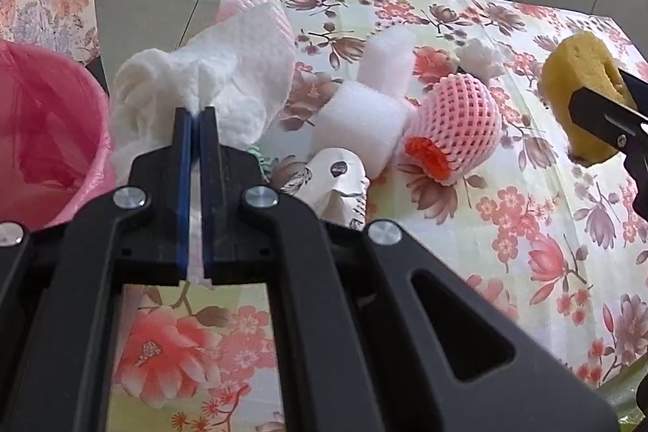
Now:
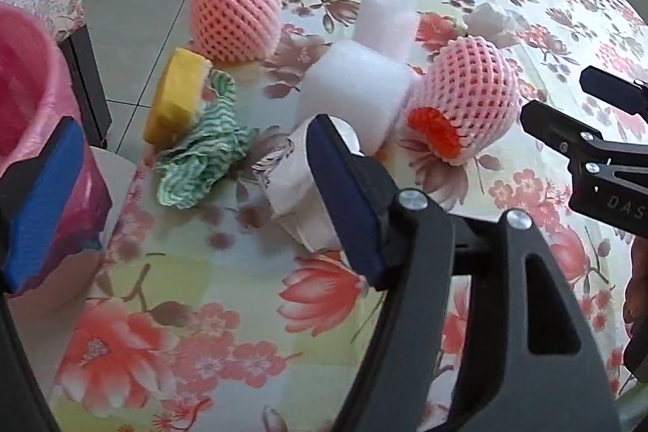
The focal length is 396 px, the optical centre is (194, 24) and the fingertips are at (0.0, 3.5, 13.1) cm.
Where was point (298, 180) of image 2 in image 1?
[316, 202]
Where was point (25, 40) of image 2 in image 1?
[66, 81]
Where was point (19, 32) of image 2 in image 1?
[60, 74]
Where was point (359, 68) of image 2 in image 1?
[363, 107]
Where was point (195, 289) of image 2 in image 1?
[231, 295]
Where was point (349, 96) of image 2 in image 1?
[355, 130]
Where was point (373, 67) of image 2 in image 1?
[375, 105]
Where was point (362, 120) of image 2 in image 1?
[366, 150]
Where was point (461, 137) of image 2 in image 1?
[450, 162]
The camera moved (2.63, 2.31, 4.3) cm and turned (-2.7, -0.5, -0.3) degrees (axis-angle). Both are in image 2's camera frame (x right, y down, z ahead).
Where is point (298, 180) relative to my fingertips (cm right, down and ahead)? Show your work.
Match in image 1: (316, 202)
Lens distortion: too large to triangulate
Estimated depth ≈ 20.6 cm
Right of the camera ≈ 5.9 cm
Down from the camera ≈ 8.8 cm
From the fingertips = (right, down, depth) - fingertips = (5.9, 8.8, 20.6) - (0.0, 3.5, 13.1) = (5.9, 5.3, 7.5) cm
Is that point where the fingertips would close? no
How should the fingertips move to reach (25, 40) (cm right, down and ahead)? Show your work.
Match in image 1: (66, 81)
Lens distortion: too large to triangulate
Estimated depth ≈ 30.4 cm
Right of the camera ≈ -13.9 cm
Down from the camera ≈ 1.3 cm
From the fingertips = (right, down, depth) - fingertips = (-13.9, 1.3, 30.4) - (0.0, 3.5, 13.1) = (-13.9, -2.2, 17.3) cm
Is that point where the fingertips would close? no
